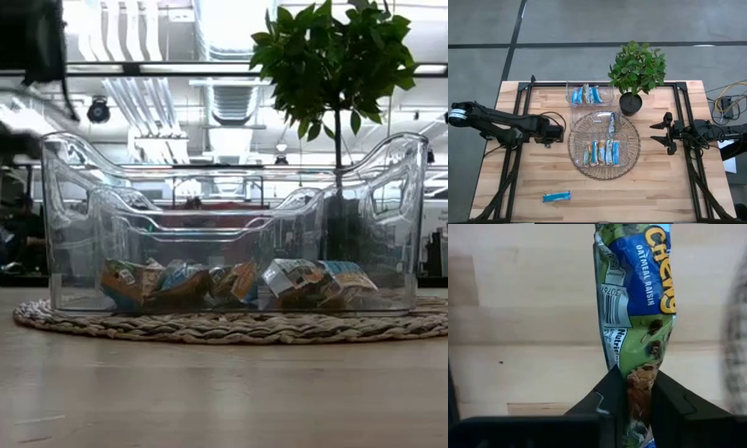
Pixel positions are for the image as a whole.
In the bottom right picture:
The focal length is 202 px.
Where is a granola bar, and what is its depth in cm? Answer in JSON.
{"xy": [636, 298], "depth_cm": 8.3}
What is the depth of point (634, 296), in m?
0.083
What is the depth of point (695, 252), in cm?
15.5
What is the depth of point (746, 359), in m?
0.171
